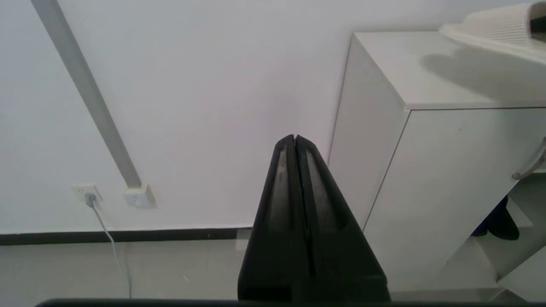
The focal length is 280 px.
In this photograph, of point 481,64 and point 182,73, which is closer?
point 481,64

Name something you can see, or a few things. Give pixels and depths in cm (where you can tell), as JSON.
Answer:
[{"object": "black slippers", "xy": [500, 223], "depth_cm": 78.1}, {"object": "cabinet", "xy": [426, 146], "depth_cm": 42.1}, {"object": "white slippers", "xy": [503, 25]}]

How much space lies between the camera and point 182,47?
620 mm

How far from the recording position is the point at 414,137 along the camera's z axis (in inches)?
16.02

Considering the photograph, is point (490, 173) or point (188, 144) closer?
point (490, 173)

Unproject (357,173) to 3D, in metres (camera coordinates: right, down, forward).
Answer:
(0.180, 0.034, 0.602)

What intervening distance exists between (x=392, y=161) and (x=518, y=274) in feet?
2.51

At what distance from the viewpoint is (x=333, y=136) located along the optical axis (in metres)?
0.81

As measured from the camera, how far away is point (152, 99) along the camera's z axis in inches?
27.78

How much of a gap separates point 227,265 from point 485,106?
38.52 inches

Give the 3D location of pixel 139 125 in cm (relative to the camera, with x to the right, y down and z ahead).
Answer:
(-36.4, -8.7, 76.0)

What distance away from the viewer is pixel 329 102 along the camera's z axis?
734 mm

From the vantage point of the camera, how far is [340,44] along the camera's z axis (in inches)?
24.82

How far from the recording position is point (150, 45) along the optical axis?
2.021 feet

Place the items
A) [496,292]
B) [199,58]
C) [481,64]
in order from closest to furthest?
[481,64], [199,58], [496,292]

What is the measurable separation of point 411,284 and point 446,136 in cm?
65.2

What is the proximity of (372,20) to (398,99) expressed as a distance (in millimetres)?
293

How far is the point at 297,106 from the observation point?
738 millimetres
